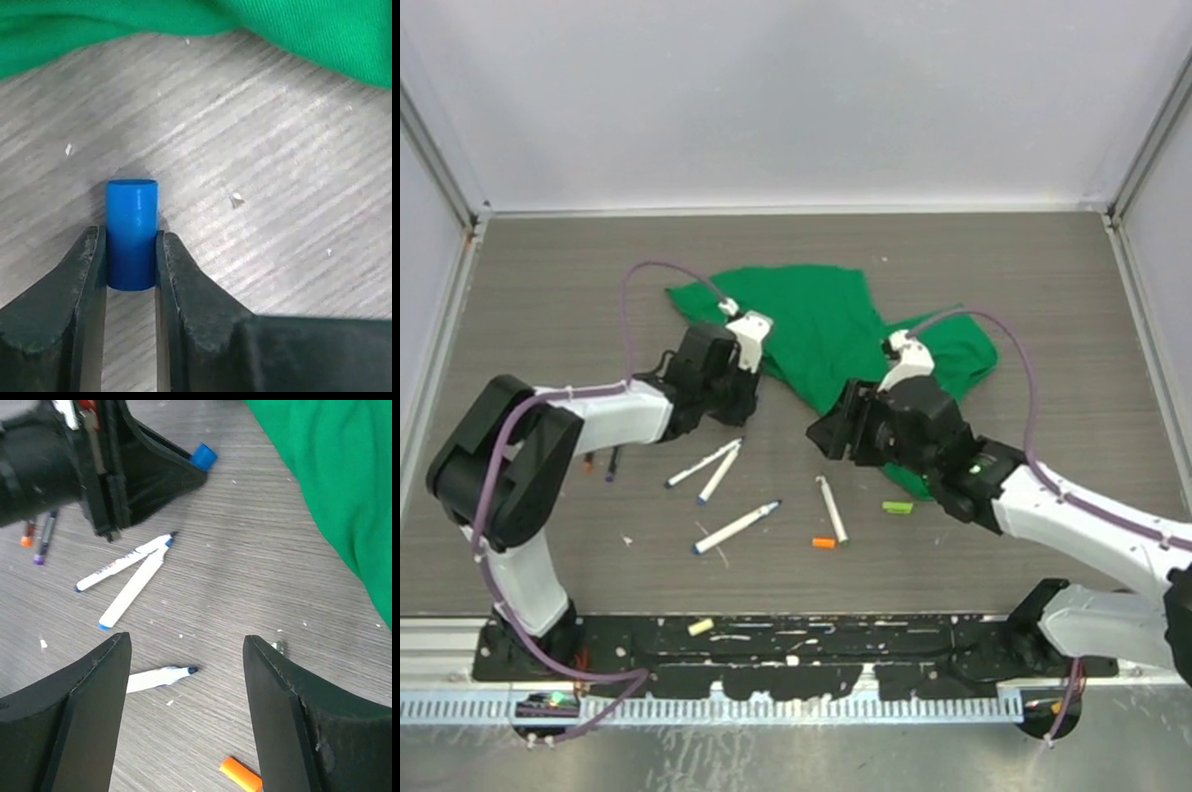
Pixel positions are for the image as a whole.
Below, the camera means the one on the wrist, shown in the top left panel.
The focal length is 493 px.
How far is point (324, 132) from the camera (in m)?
0.15
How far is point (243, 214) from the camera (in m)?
0.15
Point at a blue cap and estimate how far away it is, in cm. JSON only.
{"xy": [130, 232], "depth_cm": 13.9}
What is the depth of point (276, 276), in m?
0.16
